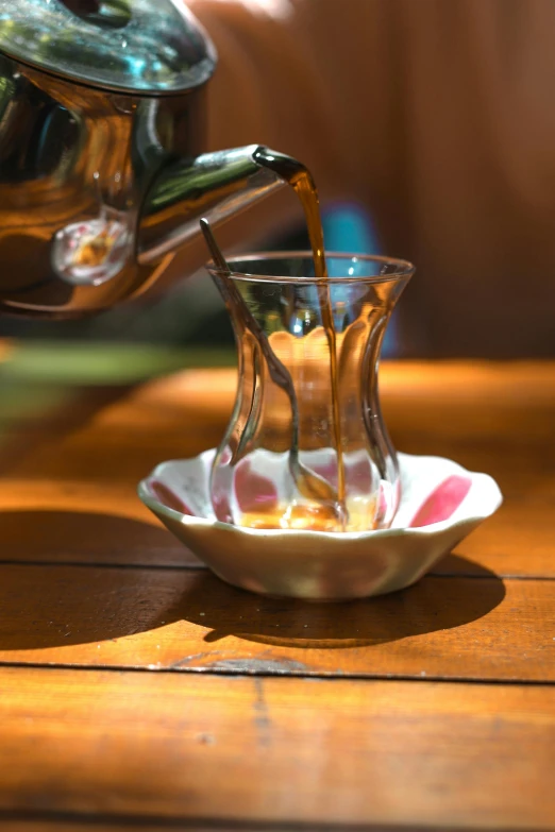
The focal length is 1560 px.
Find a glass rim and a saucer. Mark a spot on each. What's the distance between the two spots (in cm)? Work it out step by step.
Glass rim: at (306, 254), depth ≈ 51.4 cm
Saucer: at (326, 552), depth ≈ 44.6 cm
Gap in the image plane ≈ 9.2 cm
Depth gap = 51.4 − 44.6 = 6.8 cm
Total distance = √(gap in the image plane² + depth gap²) = √(9.2² + 6.8²) = 11.4 cm
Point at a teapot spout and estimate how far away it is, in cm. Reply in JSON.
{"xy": [201, 197], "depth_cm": 49.8}
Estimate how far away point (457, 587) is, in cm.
48.1
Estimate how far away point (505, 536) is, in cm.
52.9
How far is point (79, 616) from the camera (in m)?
0.46
